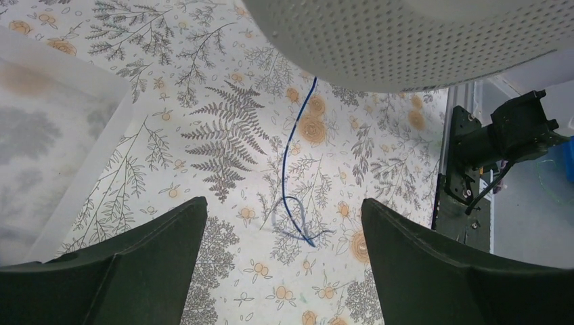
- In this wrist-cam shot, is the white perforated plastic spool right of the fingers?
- yes
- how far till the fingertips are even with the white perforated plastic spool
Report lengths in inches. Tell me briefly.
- 2.1 in more.
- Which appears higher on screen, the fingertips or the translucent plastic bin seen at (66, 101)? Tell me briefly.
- The translucent plastic bin seen at (66, 101) is higher in the 2D image.
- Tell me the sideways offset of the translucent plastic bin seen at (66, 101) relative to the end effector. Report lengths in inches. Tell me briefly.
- It comes to 8.7 in left.
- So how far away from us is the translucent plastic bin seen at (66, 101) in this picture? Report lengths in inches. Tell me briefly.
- Maybe 11.3 in.
